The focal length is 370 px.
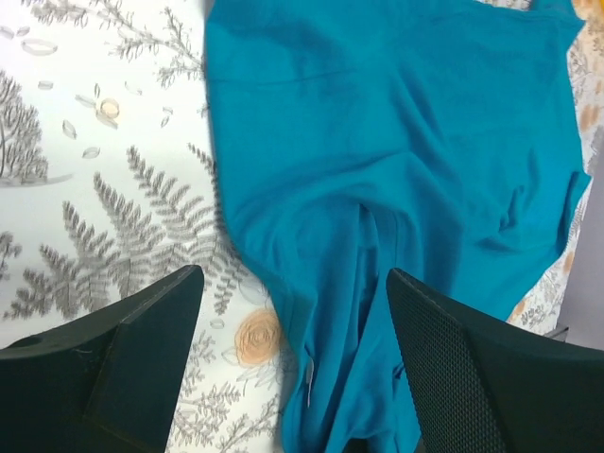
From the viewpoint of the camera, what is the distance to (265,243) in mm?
209

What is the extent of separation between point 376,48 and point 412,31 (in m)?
0.043

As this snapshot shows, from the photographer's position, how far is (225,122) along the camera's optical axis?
0.194m

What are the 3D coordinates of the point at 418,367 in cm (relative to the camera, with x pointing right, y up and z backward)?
(3.5, -4.3, -11.2)

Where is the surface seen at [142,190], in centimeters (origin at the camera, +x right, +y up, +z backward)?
(-7.7, 1.7, -17.8)

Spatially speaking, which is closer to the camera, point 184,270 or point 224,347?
point 184,270

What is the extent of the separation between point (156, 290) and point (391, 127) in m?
0.214

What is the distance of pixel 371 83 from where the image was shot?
0.818 feet

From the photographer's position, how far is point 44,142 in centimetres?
15.0

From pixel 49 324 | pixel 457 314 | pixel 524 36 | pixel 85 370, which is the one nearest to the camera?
pixel 85 370

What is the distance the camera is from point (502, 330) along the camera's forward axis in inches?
3.31

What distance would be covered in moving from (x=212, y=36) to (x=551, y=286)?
0.641 metres

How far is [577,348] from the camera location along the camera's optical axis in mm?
74

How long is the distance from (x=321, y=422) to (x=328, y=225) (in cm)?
14.8

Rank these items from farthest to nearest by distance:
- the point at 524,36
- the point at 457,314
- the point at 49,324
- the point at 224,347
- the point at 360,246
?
the point at 524,36 → the point at 360,246 → the point at 224,347 → the point at 49,324 → the point at 457,314

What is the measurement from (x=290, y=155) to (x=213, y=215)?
0.059m

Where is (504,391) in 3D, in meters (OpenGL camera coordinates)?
(0.036, -0.029, -0.066)

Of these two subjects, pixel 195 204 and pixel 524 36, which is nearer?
pixel 195 204

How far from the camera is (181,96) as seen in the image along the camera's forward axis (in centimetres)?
18.1

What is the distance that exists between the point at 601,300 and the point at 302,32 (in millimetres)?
720

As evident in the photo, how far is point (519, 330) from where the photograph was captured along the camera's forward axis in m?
0.086

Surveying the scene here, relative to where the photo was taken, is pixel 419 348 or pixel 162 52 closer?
pixel 419 348

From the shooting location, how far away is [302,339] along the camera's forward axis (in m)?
0.237
